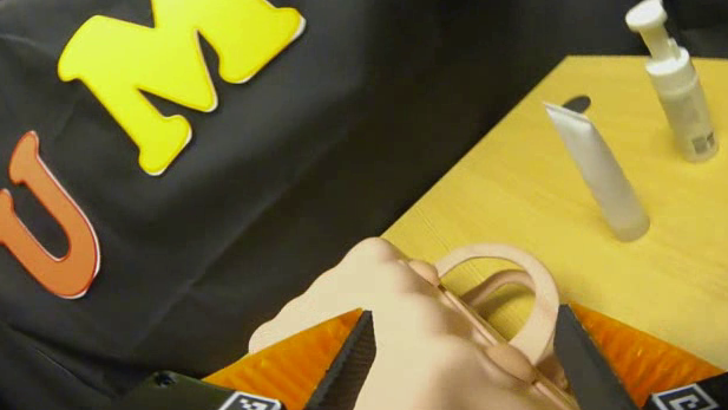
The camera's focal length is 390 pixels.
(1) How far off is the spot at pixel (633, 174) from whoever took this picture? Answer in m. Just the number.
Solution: 0.295
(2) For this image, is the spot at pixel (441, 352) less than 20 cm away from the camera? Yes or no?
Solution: yes
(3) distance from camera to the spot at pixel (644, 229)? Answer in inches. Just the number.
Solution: 9.7
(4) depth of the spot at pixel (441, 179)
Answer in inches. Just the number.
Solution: 20.9
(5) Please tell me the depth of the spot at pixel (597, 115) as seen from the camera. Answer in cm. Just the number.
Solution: 38.3
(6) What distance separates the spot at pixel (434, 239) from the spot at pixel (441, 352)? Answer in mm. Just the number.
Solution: 289
